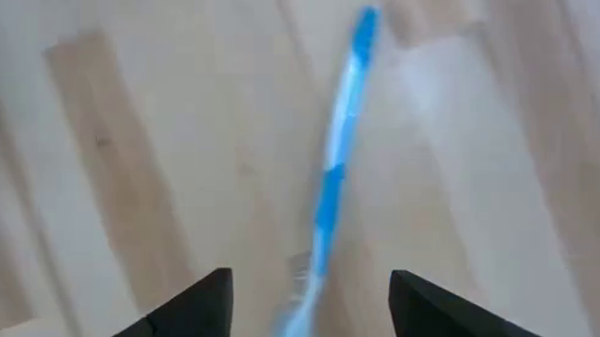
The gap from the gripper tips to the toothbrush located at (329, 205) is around 0.10 m.
